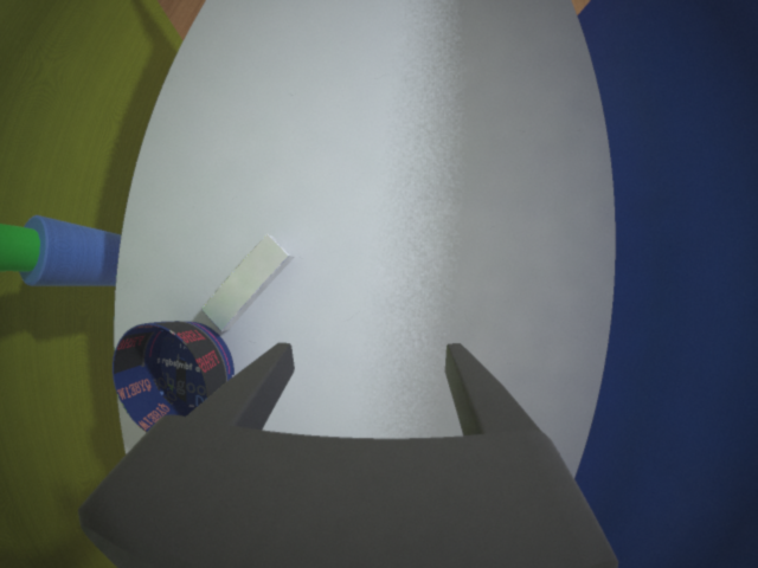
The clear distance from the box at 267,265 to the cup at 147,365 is 1.0 cm.
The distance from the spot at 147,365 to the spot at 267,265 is 15.7 cm.
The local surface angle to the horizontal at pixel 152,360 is 83 degrees.
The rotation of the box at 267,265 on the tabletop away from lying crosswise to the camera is 46 degrees.
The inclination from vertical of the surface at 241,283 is 90 degrees.
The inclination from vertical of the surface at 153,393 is 6 degrees.
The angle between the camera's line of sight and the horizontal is 85 degrees.
